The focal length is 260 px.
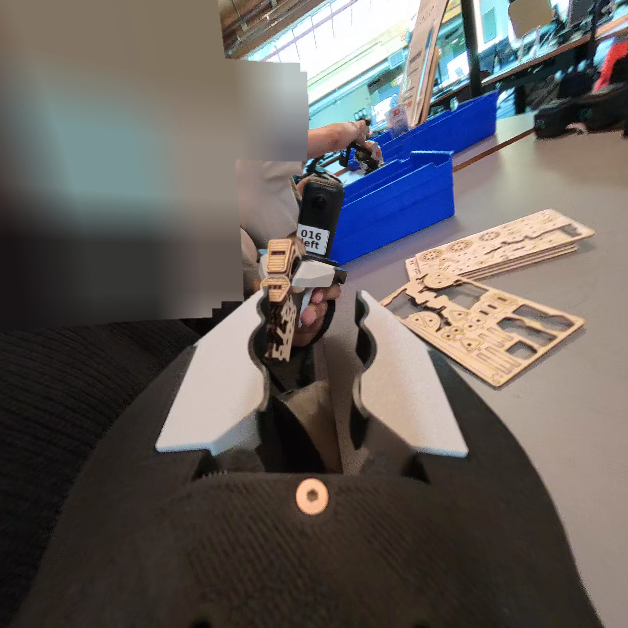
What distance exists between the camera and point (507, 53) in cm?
426.0

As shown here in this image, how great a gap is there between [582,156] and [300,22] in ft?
21.380

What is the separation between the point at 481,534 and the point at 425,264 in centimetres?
36.2

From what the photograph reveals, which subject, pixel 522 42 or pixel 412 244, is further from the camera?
pixel 522 42

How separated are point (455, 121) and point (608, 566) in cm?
96.1

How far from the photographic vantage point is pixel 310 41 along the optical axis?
4.980m

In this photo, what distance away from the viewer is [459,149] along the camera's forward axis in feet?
2.654

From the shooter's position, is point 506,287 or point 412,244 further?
point 412,244

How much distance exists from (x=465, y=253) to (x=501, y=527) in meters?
0.357

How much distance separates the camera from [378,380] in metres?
0.080

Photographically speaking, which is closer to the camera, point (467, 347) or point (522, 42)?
point (467, 347)

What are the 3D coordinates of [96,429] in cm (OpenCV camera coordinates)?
(-13.5, 7.2, 16.4)

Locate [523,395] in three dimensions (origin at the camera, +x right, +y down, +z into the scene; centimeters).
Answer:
(15.1, 5.9, 19.0)

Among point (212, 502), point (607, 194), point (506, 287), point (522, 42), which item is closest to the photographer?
point (212, 502)

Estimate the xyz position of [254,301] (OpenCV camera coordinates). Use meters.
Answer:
(-0.027, -0.006, 0.119)

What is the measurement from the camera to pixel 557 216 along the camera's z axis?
0.320 m

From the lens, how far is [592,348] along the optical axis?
19.4 cm

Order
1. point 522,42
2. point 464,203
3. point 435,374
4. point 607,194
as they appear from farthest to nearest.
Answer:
1. point 522,42
2. point 464,203
3. point 607,194
4. point 435,374

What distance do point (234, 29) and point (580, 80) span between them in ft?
20.033

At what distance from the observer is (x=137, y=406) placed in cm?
7.1

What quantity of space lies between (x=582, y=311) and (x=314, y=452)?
256 mm

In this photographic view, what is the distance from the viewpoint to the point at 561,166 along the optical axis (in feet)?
1.454

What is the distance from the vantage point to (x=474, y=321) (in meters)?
0.254
